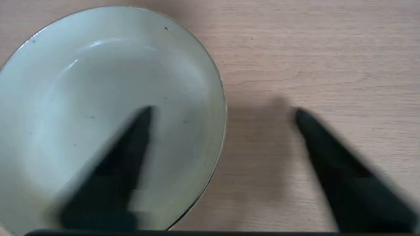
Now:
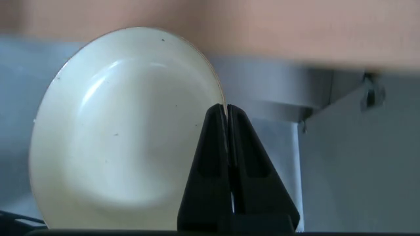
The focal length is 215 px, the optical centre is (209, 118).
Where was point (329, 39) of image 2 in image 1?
out of view
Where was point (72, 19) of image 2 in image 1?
out of view
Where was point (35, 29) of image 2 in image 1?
out of view
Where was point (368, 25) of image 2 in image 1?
out of view
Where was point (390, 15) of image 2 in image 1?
out of view
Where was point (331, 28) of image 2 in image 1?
out of view
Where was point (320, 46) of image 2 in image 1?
out of view
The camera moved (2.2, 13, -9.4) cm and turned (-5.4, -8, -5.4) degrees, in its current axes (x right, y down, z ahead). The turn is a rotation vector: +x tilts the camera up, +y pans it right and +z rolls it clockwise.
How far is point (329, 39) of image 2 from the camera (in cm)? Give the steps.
Match in image 1: out of view, so can't triangulate
Depth: about 17.9 cm
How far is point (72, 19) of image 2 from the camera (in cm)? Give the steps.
Match in image 1: out of view, so can't triangulate
Depth: about 24.6 cm
